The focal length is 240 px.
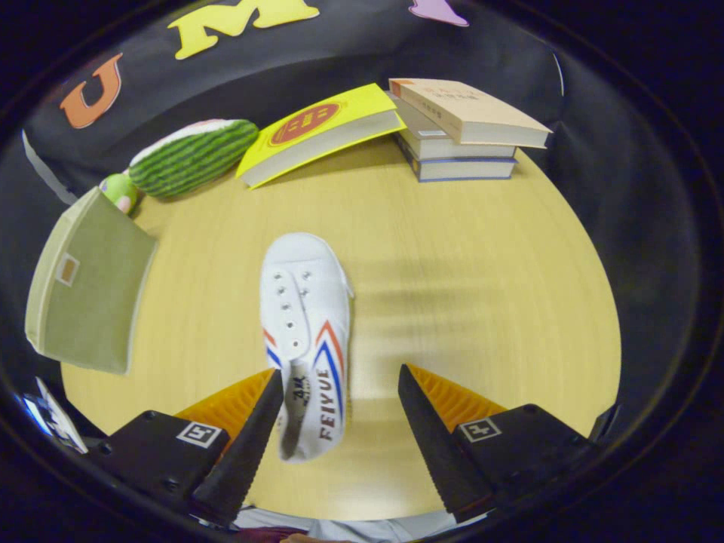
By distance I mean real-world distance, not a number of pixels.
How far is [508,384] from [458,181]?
0.991 feet

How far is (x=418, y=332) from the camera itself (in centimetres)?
21.3

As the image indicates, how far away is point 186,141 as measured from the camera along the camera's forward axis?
0.892ft

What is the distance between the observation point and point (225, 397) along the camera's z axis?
96 millimetres

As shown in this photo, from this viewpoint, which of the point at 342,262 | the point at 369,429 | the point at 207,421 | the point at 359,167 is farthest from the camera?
the point at 359,167

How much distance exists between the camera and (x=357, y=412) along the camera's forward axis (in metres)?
0.17

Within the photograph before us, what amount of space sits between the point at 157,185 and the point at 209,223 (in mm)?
188

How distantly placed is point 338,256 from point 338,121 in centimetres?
21.0

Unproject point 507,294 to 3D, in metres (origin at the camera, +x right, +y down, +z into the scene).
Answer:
(0.159, 0.027, 0.228)

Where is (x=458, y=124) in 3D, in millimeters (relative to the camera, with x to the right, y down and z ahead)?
(123, -202, 221)

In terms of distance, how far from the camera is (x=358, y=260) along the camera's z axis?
0.852ft

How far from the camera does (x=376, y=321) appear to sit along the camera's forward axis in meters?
0.22

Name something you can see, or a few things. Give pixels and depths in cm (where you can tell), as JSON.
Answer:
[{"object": "books", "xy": [464, 128], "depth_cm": 22.1}, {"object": "white shoe", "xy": [306, 331]}, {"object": "table", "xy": [449, 302], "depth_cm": 22.9}]

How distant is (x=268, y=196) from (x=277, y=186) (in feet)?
0.09

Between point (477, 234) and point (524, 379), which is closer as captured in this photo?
point (524, 379)

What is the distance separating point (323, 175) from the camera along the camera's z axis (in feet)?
1.13

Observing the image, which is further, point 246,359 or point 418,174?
point 418,174

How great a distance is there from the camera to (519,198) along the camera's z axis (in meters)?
0.29
